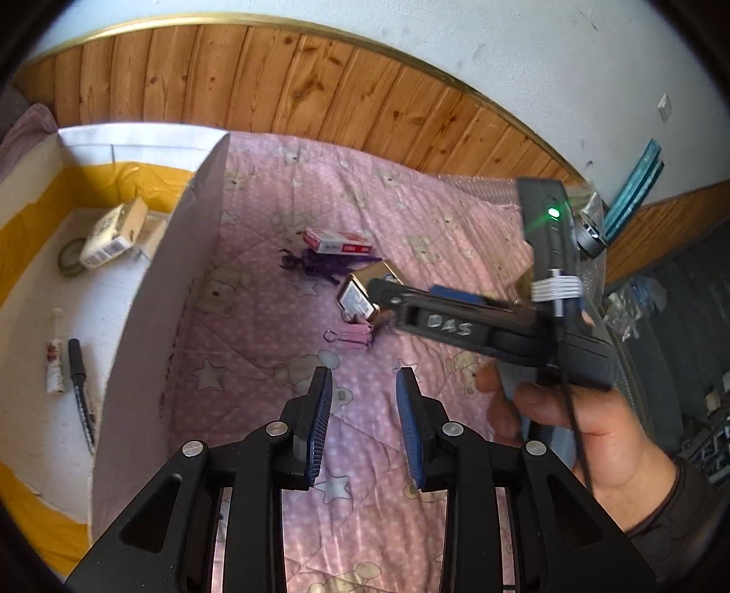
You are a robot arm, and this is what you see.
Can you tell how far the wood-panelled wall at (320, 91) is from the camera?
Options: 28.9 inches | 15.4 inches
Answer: 15.4 inches
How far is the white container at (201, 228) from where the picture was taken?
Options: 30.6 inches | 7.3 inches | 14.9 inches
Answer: 7.3 inches
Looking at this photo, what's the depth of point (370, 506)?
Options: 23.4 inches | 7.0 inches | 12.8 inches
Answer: 7.0 inches
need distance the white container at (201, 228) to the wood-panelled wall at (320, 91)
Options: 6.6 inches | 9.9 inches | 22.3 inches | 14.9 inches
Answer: 14.9 inches
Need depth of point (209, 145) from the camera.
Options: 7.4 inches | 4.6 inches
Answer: 7.4 inches
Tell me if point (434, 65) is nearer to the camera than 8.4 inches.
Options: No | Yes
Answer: No
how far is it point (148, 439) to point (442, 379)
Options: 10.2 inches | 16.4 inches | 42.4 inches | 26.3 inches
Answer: 10.2 inches
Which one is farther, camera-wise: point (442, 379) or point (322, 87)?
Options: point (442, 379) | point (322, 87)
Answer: point (322, 87)
